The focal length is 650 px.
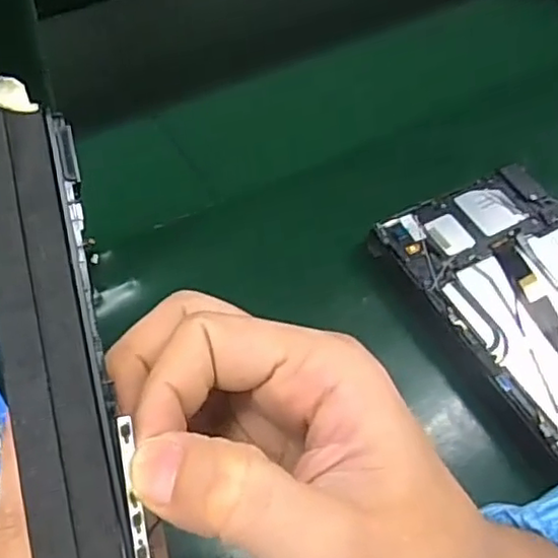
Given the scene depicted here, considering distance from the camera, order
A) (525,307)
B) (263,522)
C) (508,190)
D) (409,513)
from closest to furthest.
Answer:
1. (263,522)
2. (409,513)
3. (525,307)
4. (508,190)

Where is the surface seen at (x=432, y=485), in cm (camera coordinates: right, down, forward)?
(4.2, 5.7, 18.2)

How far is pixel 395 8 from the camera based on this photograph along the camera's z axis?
80.4 cm

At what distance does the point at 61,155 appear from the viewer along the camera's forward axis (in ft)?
0.593

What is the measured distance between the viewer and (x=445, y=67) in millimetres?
625

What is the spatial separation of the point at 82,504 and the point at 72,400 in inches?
1.00

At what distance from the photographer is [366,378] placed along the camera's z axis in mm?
182

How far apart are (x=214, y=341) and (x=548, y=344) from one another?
1.127 feet

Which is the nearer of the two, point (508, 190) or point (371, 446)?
point (371, 446)

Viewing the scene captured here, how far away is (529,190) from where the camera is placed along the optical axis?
0.531 metres

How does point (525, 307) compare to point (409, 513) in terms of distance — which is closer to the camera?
point (409, 513)

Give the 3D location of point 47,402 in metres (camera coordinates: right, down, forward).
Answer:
(-0.058, 0.031, 0.156)

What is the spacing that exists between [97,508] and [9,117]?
0.108 meters

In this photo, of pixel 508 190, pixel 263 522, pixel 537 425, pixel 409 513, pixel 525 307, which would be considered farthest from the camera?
pixel 508 190

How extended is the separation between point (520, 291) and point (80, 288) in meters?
0.381

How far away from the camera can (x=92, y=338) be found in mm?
168

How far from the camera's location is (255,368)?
0.593 feet

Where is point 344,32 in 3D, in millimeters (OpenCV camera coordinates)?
(81, -312, 836)

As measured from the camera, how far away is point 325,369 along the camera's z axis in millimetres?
180

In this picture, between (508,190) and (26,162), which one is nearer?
(26,162)

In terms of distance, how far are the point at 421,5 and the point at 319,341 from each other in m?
0.711

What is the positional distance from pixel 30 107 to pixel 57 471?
0.329ft

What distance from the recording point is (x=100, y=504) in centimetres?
15.4
